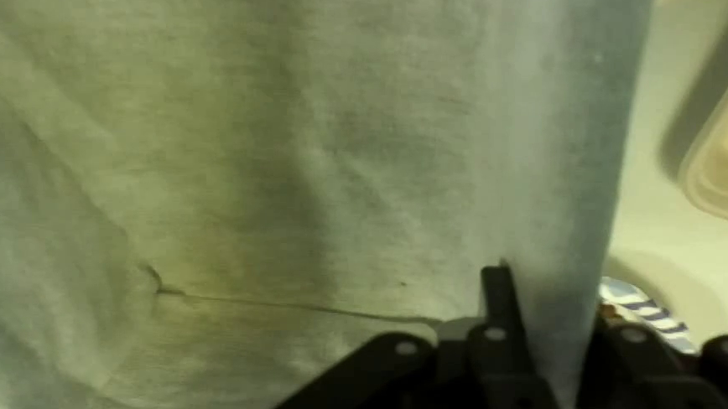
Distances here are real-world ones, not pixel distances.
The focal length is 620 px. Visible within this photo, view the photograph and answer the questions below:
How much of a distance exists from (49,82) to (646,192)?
0.890ft

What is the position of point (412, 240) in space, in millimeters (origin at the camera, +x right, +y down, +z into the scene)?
(20, 15, 255)

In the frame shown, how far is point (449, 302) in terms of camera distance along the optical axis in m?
0.268

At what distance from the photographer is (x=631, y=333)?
0.401 ft

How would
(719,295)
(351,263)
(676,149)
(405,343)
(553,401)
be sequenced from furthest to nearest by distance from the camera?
(719,295), (676,149), (351,263), (405,343), (553,401)

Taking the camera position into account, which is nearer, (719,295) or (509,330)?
(509,330)

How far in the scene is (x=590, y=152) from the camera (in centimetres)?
11.3

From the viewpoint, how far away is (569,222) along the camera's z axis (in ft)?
0.394

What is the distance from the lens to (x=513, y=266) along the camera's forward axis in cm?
15.0

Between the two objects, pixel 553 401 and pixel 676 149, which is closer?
pixel 553 401

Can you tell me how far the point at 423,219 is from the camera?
24.8 cm

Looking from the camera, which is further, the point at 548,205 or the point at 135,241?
the point at 135,241

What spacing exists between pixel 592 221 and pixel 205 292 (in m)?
0.208

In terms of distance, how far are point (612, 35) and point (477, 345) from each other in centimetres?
6.3

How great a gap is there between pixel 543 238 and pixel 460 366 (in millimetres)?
32

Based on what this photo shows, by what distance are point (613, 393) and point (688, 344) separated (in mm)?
243

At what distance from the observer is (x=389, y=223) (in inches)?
9.93

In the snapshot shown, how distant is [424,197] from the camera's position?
242 mm

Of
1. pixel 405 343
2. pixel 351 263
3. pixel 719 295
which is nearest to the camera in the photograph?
pixel 405 343

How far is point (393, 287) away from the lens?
270 mm

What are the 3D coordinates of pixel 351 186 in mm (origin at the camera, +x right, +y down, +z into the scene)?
(-5, -7, 246)

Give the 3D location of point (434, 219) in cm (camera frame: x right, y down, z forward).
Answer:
(2.9, 0.6, 24.7)

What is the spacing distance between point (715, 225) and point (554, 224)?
24.1cm
